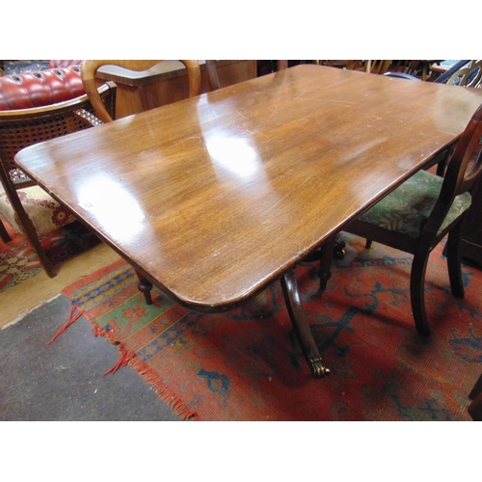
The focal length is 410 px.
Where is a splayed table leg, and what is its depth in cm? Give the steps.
Position in the image: (302, 325)
Endpoints: (284, 274), (319, 377)
Size in the image = √((319 − 284)² + (377 − 274)²) = 109 px
Actual size ≈ 40.7 cm
Distance = focal length × actual size / size in the image = 410 × 40.7 / 109 = 153.1 cm
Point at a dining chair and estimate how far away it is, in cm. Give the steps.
Position in the image: (131, 66)
Endpoints: (83, 83), (200, 72)
Size in the image = √((200 − 83)² + (83 − 72)²) = 118 px
Actual size ≈ 48.0 cm
Distance = focal length × actual size / size in the image = 410 × 48.0 / 118 = 166.8 cm
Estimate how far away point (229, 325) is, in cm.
175.1
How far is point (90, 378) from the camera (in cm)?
157.6
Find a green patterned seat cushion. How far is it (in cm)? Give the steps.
Position in the image: (414, 205)
Endpoints: (359, 219), (468, 193)
Size in the image = √((468 − 359)² + (219 − 193)²) = 112 px
Actual size ≈ 42.3 cm
Distance = focal length × actual size / size in the image = 410 × 42.3 / 112 = 154.8 cm
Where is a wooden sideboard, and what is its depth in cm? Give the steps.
Position in the image: (167, 83)
Endpoints: (99, 83), (255, 67)
Size in the image = √((255 − 99)² + (83 − 67)²) = 157 px
Actual size ≈ 92.4 cm
Distance = focal length × actual size / size in the image = 410 × 92.4 / 157 = 241.3 cm
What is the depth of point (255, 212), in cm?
99.6
